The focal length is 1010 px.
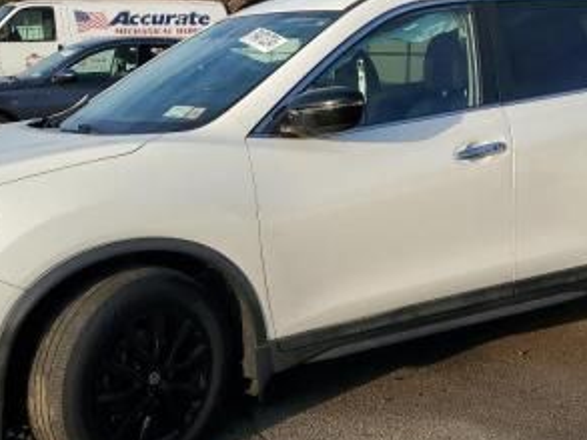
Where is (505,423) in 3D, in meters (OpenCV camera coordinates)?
(0.88, 0.84, 4.13)

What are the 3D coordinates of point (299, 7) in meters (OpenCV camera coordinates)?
(0.03, -0.94, 4.54)

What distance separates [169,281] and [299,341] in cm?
61

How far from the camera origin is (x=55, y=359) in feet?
11.2

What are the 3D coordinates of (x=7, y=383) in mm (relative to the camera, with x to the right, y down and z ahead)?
(-979, 560, 3490)

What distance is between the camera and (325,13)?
427cm

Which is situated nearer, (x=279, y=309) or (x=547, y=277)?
(x=279, y=309)

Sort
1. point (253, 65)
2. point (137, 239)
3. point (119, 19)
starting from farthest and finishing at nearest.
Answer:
1. point (119, 19)
2. point (253, 65)
3. point (137, 239)

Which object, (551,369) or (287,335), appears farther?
(551,369)

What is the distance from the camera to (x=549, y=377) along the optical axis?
15.3 feet

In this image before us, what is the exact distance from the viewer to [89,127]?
4273 millimetres

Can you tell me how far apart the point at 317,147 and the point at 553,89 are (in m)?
1.28

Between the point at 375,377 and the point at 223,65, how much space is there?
1582 mm

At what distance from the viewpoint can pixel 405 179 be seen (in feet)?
13.2

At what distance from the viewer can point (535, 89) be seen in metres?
4.47

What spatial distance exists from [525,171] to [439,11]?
2.55 feet

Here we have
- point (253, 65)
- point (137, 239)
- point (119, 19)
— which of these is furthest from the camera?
point (119, 19)

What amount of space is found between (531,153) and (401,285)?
851 mm

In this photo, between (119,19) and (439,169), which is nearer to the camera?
(439,169)

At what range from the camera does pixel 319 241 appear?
3.87 meters

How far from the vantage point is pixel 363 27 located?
4.12m

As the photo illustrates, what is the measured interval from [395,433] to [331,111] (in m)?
1.33

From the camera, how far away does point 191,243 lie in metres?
3.62
